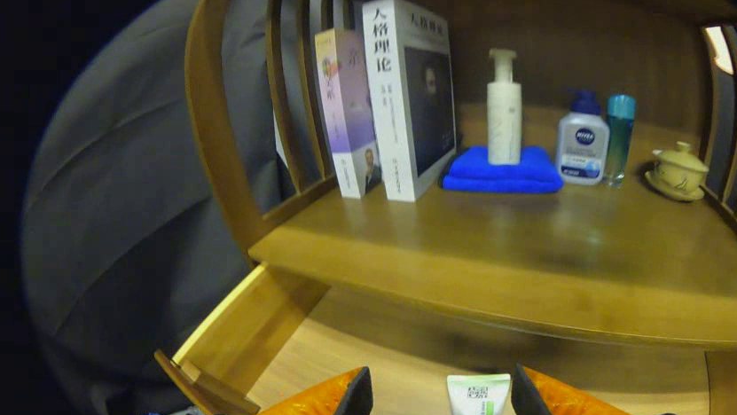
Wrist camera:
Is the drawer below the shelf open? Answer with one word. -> Yes
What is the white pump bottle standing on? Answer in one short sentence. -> The white pump bottle is standing on a folded blue cloth.
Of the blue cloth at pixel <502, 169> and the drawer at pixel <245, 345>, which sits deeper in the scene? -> blue cloth
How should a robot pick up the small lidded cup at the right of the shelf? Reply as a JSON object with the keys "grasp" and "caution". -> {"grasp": "hold it gently around the body or by the saucer, keeping it upright", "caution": "do not lift by the lid, which may come off"}
